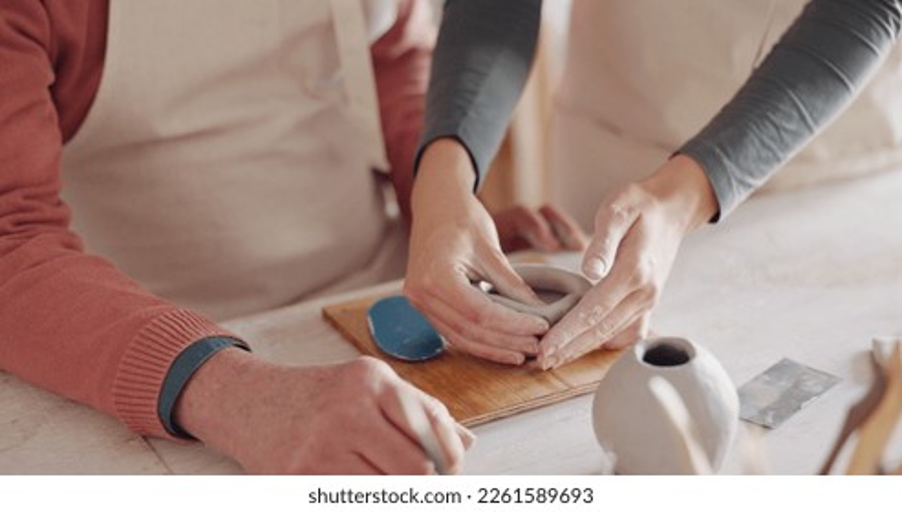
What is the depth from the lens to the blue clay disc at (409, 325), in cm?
117.3
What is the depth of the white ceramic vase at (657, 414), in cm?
87.0
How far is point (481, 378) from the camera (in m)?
1.08
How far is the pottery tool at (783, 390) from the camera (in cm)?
106.0
